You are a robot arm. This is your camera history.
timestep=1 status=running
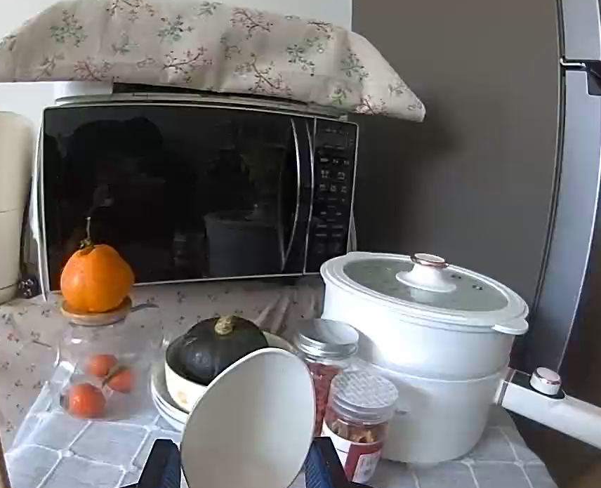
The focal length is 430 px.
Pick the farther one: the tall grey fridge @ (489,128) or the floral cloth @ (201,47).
The tall grey fridge.
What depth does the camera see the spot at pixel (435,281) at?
448 millimeters from the camera.
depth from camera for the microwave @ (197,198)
Its depth is about 570 millimeters.
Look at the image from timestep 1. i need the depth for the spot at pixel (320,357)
The camera is 364 millimeters from the spot at pixel (320,357).
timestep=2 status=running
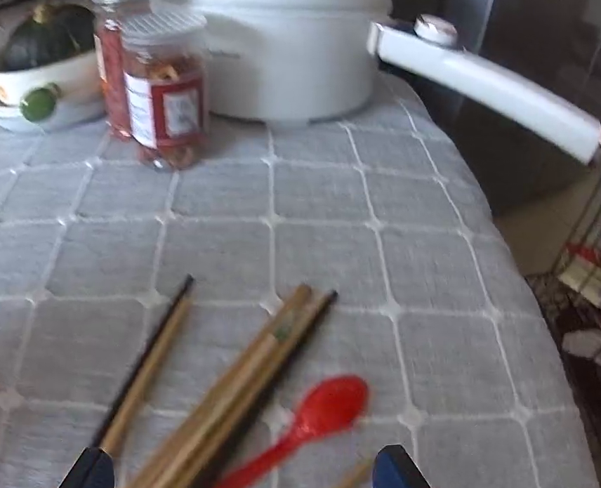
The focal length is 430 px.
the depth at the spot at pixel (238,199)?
It's 312 millimeters away.
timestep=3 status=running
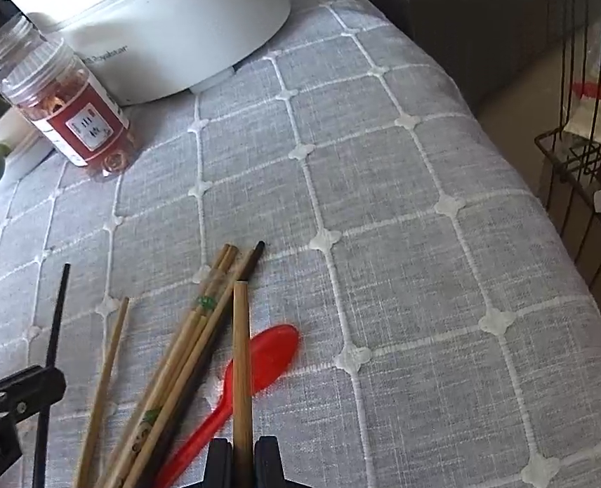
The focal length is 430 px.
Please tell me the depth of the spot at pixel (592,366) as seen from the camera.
Around 160 millimeters.
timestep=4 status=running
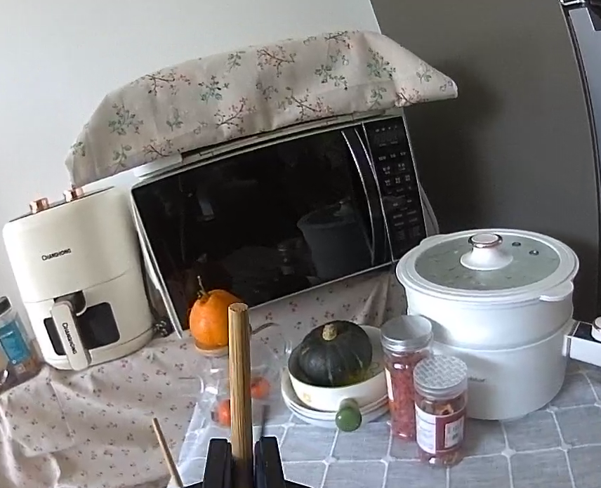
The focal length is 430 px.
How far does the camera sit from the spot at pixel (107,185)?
749 millimeters or so.
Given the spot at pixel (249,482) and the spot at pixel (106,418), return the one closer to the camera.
the spot at pixel (249,482)
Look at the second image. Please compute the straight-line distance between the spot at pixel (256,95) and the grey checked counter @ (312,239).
Roughly 146 millimeters.
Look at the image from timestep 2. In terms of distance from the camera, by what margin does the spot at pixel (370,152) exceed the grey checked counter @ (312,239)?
About 84 millimeters.
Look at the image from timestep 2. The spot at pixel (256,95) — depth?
Roughly 353 millimeters from the viewpoint.
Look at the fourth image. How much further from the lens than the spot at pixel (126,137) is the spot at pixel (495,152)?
by 201 millimeters
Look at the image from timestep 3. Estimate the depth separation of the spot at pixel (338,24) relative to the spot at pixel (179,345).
Close to 147 millimeters.
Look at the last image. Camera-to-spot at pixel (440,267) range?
That's 522 millimeters.
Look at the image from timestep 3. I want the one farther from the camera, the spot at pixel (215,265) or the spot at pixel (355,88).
The spot at pixel (355,88) is further.
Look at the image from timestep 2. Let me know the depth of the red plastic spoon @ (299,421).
Estimated at 198 millimeters.
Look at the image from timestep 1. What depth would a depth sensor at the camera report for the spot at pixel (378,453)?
The spot at pixel (378,453) sits about 336 millimeters away.
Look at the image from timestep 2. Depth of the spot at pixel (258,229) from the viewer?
The camera is 292 millimeters from the spot at pixel (258,229).
